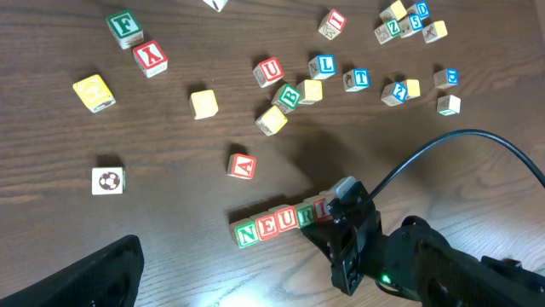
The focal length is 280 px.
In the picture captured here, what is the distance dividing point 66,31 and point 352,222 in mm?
421

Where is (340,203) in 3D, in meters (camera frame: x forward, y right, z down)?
(0.324, 0.077, 0.058)

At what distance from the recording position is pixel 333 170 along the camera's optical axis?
466mm

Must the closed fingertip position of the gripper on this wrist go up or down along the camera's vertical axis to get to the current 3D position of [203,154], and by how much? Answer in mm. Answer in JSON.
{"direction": "up", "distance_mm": 32}

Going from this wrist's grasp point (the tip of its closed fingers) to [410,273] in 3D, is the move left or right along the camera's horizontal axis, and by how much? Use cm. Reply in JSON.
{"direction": "right", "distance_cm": 12.4}

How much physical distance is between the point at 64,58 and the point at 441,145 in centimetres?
65.7

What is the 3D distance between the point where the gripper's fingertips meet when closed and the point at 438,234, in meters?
0.253

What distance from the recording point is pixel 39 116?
323 millimetres

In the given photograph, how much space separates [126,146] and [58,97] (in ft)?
0.311

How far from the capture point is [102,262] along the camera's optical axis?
0.079 meters

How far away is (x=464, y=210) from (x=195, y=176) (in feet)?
1.830

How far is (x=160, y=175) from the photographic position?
1.203 ft

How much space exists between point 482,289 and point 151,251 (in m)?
0.371

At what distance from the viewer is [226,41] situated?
415mm

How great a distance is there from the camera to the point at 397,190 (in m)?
0.516

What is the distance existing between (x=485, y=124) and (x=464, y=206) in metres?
0.202

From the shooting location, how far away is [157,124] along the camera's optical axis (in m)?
0.370

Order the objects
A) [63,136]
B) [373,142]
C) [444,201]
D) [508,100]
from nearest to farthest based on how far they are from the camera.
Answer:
[63,136]
[373,142]
[444,201]
[508,100]

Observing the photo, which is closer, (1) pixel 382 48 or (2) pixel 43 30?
(2) pixel 43 30

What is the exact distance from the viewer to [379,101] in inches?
20.28

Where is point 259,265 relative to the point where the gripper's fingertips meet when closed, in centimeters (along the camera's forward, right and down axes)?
(31.2, -2.2, 13.1)

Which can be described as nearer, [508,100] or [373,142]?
[373,142]

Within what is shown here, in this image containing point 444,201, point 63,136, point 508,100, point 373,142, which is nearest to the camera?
point 63,136

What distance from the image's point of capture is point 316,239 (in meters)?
0.405

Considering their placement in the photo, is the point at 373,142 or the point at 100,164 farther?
the point at 373,142

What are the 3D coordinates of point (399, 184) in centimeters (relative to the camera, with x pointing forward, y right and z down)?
(52.0, 23.6, 5.8)

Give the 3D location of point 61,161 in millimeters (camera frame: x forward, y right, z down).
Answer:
(328, -255, 9)
